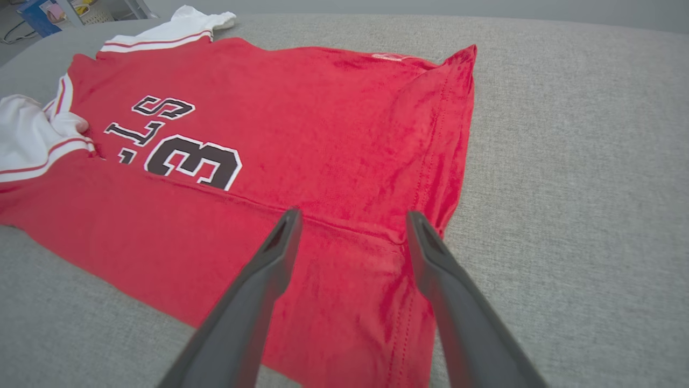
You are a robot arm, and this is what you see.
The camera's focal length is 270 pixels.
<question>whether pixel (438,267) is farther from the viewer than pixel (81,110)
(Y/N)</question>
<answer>N</answer>
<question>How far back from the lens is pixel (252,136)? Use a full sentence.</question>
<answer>In this image, the depth of pixel (252,136) is roughly 0.209 meters.</answer>
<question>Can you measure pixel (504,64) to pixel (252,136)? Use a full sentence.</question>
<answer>Pixel (504,64) and pixel (252,136) sit about 0.221 meters from each other.</answer>
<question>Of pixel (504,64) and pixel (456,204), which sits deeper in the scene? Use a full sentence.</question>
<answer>Between pixel (504,64) and pixel (456,204), the greater distance from the camera belongs to pixel (504,64).</answer>
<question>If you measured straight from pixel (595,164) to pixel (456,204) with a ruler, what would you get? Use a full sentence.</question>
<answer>Pixel (595,164) and pixel (456,204) sit about 0.099 meters from each other.</answer>
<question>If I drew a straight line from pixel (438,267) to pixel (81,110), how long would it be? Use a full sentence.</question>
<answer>The Euclidean distance from pixel (438,267) to pixel (81,110) measures 0.366 meters.</answer>
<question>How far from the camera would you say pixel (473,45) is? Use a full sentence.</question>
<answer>From the lens, pixel (473,45) is about 0.227 meters away.</answer>
